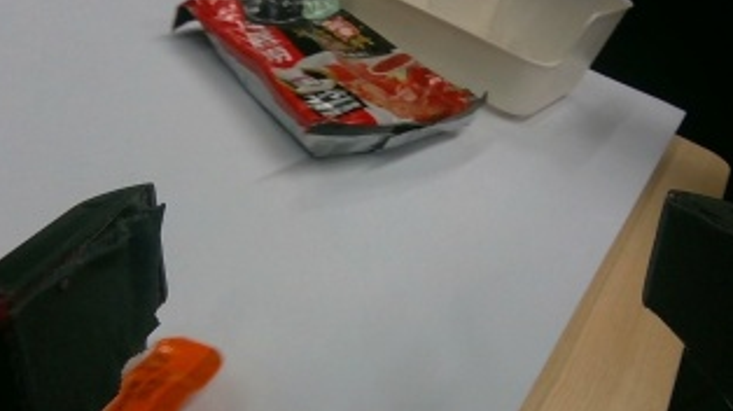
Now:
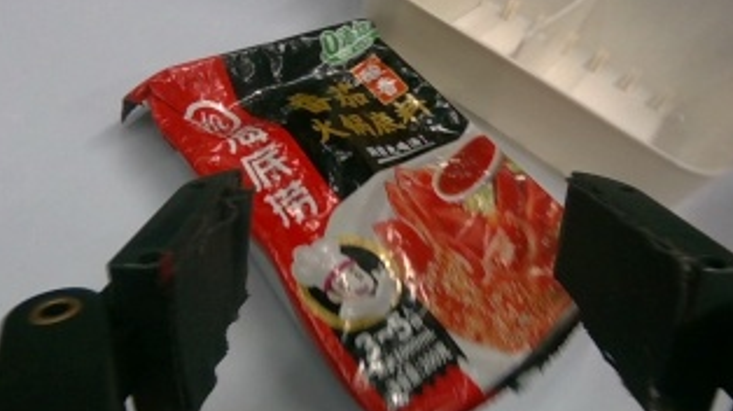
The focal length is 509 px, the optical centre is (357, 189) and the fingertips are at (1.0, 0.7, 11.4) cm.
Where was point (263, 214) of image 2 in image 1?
[257, 55]
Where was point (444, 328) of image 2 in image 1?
[359, 97]
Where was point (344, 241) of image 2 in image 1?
[305, 69]
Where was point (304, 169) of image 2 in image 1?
[284, 42]
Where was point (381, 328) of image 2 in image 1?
[321, 93]
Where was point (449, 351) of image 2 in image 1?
[360, 104]
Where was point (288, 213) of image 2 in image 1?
[272, 57]
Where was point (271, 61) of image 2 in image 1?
[270, 6]
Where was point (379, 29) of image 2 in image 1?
[343, 4]
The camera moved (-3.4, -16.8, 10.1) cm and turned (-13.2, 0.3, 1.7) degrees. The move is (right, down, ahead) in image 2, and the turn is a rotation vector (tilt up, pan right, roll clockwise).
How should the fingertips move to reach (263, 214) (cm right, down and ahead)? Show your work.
Match in image 1: (257, 55)
Lens distortion: small
Corrected for the turn = (257, 55) rotated by (13.2, -0.3, -1.7) degrees = (239, -78)
Shift in y = -78 − 214 = -292 px
Pixels from centre = -78 − 189 = -267 px
Depth = (focal length × move down − pixels from centre × move ahead) / shift = (509 × (-16.8) − (-267) × 10.1) / (-292) = (-8551.2 − (-2696.7)) / (-292) = -5854.5 / (-292) = 20.0 cm
Right of the camera = (x − centre x) × depth / focal length = (263 − 357) × 20.0 / 509 = -3.7 cm
Down from the camera = (y − centre y) × depth / focal length = (214 − 189) × 20.0 / 509 = 1.0 cm
Offset = (right, down, depth) − fingertips = (-3.7, 1.0, 20.0) − (1.0, 0.7, 11.4) = (-4.7, 0.3, 8.6) cm
Between the fingers? no
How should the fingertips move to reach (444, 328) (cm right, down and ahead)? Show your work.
Match in image 1: (359, 97)
Lens distortion: small
Corrected for the turn = (359, 97) rotated by (13.2, -0.3, -1.7) degrees = (352, -32)
Shift in y = -32 − 328 = -360 px
Pixels from centre = -32 − 189 = -221 px
Depth = (focal length × move down − pixels from centre × move ahead) / shift = (509 × (-16.8) − (-221) × 10.1) / (-360) = (-8551.2 − (-2232.1)) / (-360) = -6319.1 / (-360) = 17.6 cm
Right of the camera = (x − centre x) × depth / focal length = (444 − 357) × 17.6 / 509 = 3.0 cm
Down from the camera = (y − centre y) × depth / focal length = (328 − 189) × 17.6 / 509 = 4.8 cm
Offset = (right, down, depth) − fingertips = (3.0, 4.8, 17.6) − (1.0, 0.7, 11.4) = (2.0, 4.1, 6.2) cm
Between the fingers? no
